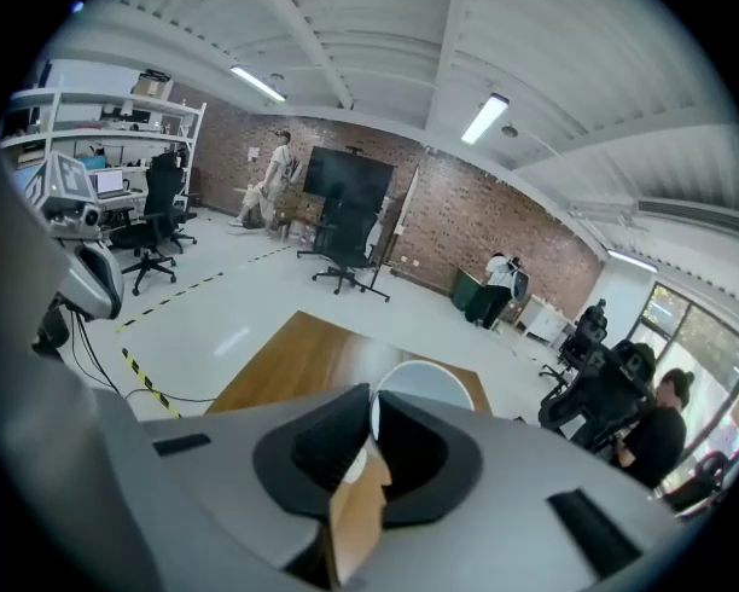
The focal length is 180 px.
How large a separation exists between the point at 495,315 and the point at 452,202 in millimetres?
2086

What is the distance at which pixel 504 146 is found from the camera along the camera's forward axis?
2066 mm

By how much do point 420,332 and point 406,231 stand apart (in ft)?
6.44

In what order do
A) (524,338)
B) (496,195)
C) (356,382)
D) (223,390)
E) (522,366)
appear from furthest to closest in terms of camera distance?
1. (524,338)
2. (496,195)
3. (522,366)
4. (356,382)
5. (223,390)

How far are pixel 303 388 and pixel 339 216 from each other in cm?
243.0

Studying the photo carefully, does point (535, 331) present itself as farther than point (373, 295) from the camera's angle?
Yes

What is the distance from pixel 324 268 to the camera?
2.72 m

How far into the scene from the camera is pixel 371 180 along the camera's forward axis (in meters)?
2.28

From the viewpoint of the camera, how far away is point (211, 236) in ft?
7.86

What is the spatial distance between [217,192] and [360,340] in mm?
5503

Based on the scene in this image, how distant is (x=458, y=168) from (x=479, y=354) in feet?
9.96

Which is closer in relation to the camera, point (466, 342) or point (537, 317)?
point (466, 342)

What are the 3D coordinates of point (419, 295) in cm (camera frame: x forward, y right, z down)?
(306.7, 86.0, -0.8)

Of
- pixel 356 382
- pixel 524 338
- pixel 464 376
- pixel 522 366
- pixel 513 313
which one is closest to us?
pixel 356 382

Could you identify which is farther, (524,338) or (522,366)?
(524,338)

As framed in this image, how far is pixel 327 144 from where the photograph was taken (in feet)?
9.12

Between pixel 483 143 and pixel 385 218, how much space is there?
2.23 meters

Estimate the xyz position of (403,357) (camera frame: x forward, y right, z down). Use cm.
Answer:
(49.3, 9.6, 17.1)

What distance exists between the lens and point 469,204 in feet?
9.23

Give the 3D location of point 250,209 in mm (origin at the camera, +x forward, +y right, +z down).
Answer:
(3233, -2513, -1807)

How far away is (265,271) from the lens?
207.0 cm

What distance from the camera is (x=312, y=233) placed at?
10.305ft

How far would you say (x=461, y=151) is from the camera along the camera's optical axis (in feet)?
8.09
